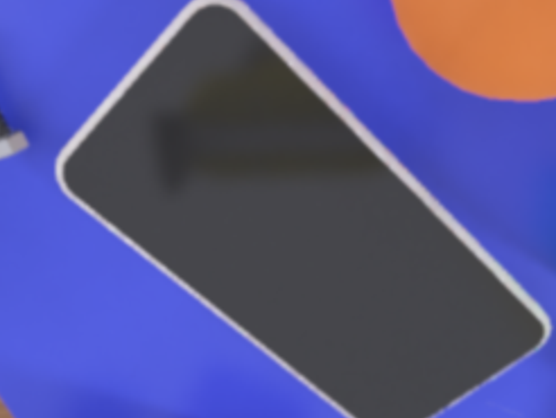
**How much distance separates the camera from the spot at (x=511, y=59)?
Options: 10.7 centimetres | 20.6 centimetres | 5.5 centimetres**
10.7 centimetres

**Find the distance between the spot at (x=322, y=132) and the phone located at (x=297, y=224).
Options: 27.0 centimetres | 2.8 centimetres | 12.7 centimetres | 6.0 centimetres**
2.8 centimetres

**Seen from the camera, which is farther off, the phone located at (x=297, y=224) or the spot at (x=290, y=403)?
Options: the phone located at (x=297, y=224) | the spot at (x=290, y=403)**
the spot at (x=290, y=403)

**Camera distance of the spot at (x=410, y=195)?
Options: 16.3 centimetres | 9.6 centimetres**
16.3 centimetres

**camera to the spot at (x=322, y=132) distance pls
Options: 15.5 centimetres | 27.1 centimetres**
15.5 centimetres

